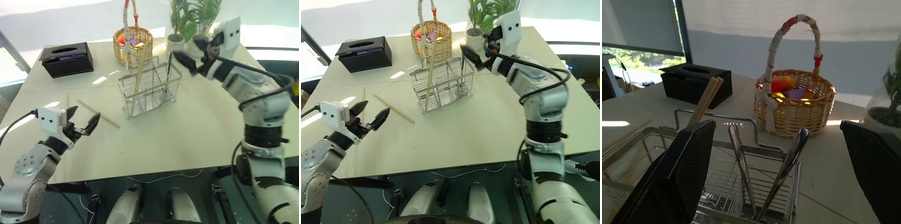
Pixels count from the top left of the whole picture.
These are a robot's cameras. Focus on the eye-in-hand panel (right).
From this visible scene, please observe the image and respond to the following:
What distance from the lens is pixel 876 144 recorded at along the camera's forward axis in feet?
0.23

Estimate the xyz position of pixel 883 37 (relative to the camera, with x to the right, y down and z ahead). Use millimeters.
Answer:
(427, -238, 581)

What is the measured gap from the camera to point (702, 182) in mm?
80

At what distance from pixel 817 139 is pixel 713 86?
1.063 ft

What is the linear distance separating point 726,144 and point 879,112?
0.34 metres

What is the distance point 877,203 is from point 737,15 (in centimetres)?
90.2

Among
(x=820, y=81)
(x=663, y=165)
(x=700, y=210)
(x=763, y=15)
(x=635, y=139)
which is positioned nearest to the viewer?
(x=663, y=165)

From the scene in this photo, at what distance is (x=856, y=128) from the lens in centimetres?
8.6

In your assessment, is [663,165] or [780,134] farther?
[780,134]

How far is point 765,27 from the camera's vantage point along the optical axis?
0.79 meters

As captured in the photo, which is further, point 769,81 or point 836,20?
point 836,20

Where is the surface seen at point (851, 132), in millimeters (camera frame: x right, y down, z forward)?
(50, 10, 91)

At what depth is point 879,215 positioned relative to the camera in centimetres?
7.0

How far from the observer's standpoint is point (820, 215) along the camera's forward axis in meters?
0.28

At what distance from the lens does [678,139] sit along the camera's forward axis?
7.3 cm

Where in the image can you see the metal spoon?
(790,160)

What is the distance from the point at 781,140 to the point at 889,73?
0.835 feet

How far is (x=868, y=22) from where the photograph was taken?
1.926ft
